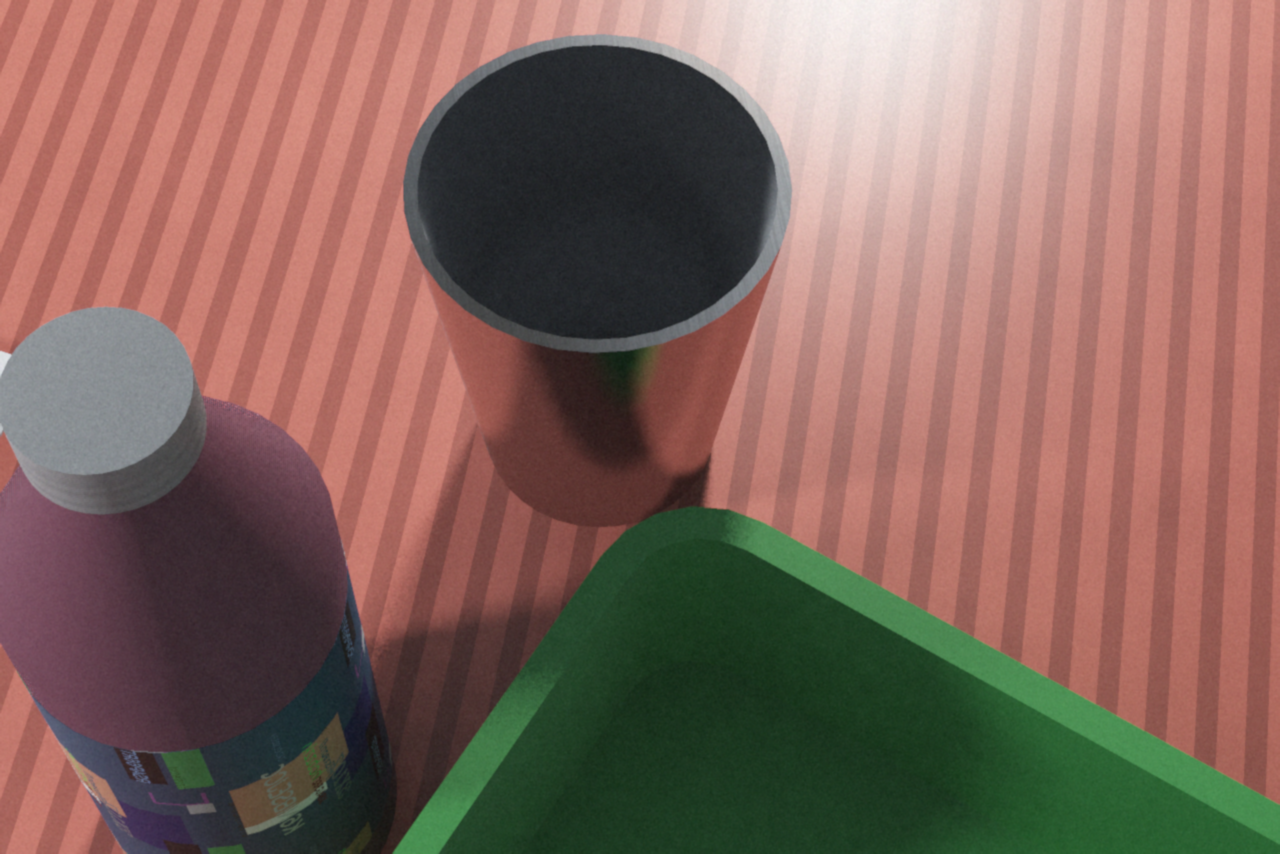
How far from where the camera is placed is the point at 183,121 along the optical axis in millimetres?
589

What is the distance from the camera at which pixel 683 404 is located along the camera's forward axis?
475mm

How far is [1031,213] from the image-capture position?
57.8 cm

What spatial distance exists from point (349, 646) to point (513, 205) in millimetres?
135

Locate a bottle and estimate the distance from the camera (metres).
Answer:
(183, 603), 0.361 metres

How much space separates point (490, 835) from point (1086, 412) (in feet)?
0.629

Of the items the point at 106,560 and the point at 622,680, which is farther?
the point at 622,680

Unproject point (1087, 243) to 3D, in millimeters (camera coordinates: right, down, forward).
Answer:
(116, -48, 573)

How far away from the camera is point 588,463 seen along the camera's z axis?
493 millimetres

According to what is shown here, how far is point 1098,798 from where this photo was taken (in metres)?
0.454

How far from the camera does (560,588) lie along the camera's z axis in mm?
523

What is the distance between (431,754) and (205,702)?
0.442 feet

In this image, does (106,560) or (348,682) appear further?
(348,682)

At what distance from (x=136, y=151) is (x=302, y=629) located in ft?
0.800

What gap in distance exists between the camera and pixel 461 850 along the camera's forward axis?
0.437 meters

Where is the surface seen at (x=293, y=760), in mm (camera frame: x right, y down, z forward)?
(-65, 62, 411)

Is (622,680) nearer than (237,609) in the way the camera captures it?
No

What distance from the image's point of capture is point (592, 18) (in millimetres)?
608
